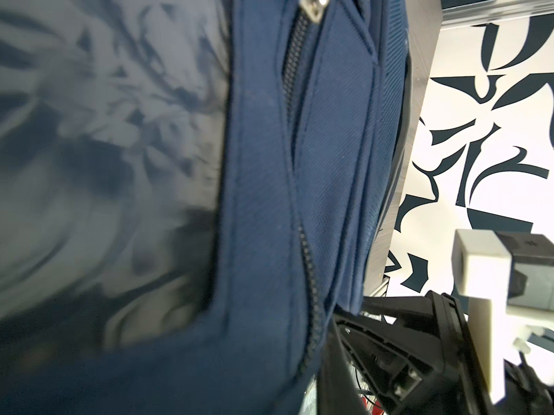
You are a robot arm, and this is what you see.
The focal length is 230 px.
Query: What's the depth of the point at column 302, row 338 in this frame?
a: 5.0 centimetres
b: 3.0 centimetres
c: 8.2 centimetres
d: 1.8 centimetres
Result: c
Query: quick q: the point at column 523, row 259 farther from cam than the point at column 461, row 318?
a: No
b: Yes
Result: a
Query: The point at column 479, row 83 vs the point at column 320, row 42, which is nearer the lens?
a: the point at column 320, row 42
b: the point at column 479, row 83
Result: a
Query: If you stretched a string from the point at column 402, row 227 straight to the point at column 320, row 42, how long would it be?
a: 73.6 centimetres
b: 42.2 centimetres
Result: a
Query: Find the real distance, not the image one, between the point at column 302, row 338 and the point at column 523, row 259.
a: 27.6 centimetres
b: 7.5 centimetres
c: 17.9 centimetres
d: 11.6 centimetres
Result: d
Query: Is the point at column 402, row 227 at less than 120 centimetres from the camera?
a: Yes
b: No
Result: a
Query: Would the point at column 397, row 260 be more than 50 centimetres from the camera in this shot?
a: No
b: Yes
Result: b
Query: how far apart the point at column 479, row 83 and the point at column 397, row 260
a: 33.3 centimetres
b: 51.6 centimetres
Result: b
